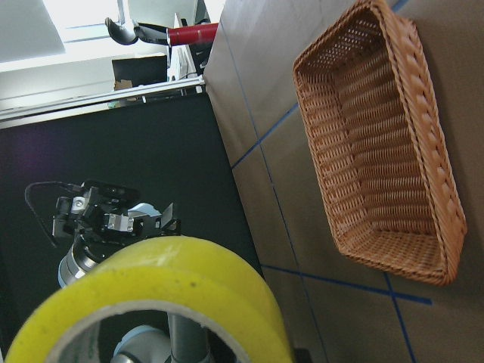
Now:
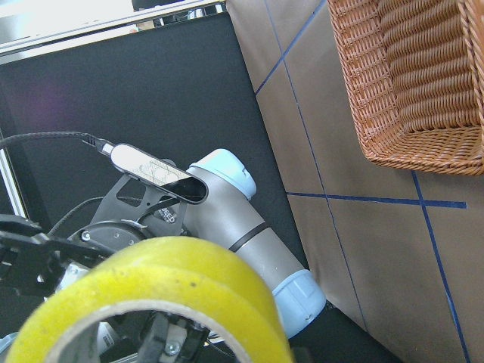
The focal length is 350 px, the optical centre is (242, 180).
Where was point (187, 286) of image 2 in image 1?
moved
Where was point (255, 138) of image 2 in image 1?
[231, 209]
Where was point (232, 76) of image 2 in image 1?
[210, 150]
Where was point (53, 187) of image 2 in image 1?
[20, 259]
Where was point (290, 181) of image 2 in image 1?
[264, 254]
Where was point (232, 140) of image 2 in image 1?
[208, 211]
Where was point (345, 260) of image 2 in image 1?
[320, 339]
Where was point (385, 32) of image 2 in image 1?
[352, 142]
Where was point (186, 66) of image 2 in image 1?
[166, 141]
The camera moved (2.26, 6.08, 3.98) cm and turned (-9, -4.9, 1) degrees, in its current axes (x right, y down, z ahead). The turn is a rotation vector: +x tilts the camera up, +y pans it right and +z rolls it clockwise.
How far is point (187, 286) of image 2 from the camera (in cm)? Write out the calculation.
In image 1: it moved, so can't triangulate
Estimated depth ≈ 10.1 cm
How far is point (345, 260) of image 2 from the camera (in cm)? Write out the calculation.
In image 1: (320, 339)
Lens distortion: small
With the camera's turn undone = (320, 339) rotated by (9, 4.9, -1) degrees = (349, 278)
Parallax in y = 278 − 260 = 18 px
Pixels from centre = 278 − 180 = 98 px
Depth = (focal length × move down − pixels from centre × move ahead) / parallax = (350 × 6.08 − 98 × 3.98) / 18 = (2128 − 390.04) / 18 = 1737.96 / 18 = 96.6 cm
